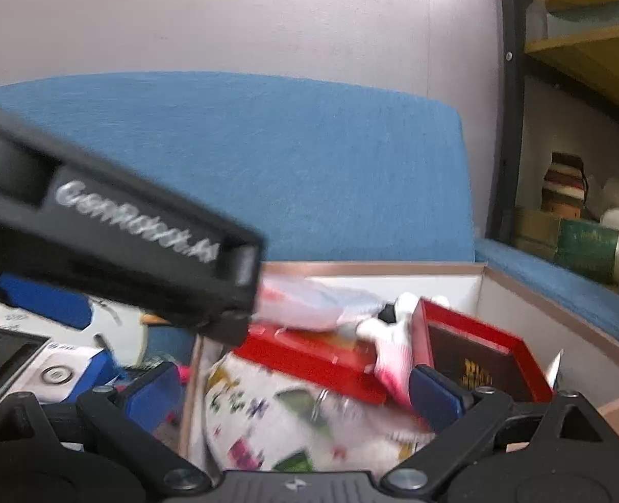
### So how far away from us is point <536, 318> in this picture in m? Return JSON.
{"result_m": 0.314}

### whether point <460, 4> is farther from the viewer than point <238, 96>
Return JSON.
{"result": true}

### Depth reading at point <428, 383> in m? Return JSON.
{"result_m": 0.108}

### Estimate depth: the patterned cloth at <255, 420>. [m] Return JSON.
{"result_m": 0.178}

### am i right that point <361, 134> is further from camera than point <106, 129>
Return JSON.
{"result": true}

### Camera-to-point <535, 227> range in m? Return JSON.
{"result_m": 0.517}

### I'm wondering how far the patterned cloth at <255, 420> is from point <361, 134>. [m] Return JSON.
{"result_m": 0.338}

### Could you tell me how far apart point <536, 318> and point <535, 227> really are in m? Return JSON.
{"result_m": 0.264}

